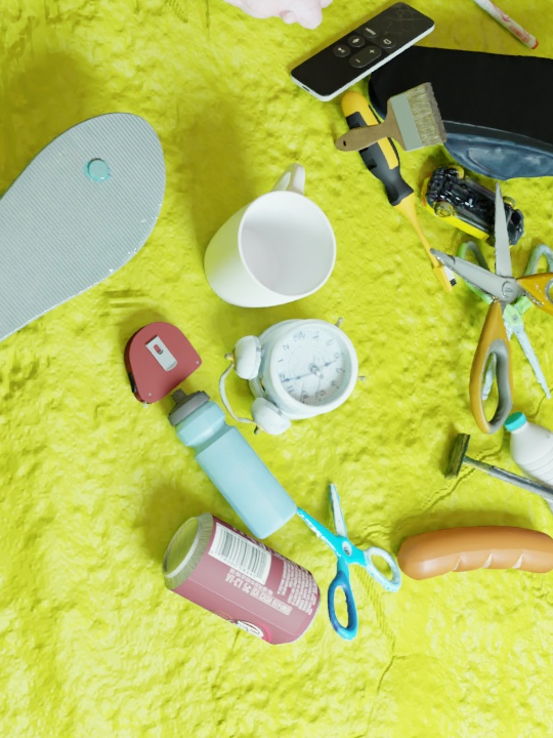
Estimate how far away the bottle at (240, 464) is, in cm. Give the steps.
Opposite edges: (175, 392), (280, 528)
Actual size across the line of sight ≈ 13.2 cm
Size in the image = √((280 - 175)² + (528 - 392)²) = 172 px
Focal length ≈ 940 px
Depth = focal length × actual size / size in the image = 940 × 13.2 / 172 = 72.1 cm
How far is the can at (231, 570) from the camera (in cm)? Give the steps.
Opposite edges: (170, 540), (313, 620)
Actual size across the line of sight ≈ 12.4 cm
Size in the image = √((313 - 170)² + (620 - 540)²) = 164 px
Depth = focal length × actual size / size in the image = 940 × 12.4 / 164 = 71.1 cm
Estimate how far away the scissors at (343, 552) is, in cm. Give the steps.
Opposite edges: (328, 487), (401, 578)
Actual size across the line of sight ≈ 9.3 cm
Size in the image = √((401 - 328)² + (578 - 487)²) = 117 px
Depth = focal length × actual size / size in the image = 940 × 9.3 / 117 = 74.7 cm
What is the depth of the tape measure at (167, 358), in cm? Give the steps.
Opposite edges: (131, 388), (189, 341)
Actual size across the line of sight ≈ 5.7 cm
Size in the image = √((189 - 131)² + (388 - 341)²) = 75 px
Depth = focal length × actual size / size in the image = 940 × 5.7 / 75 = 71.4 cm
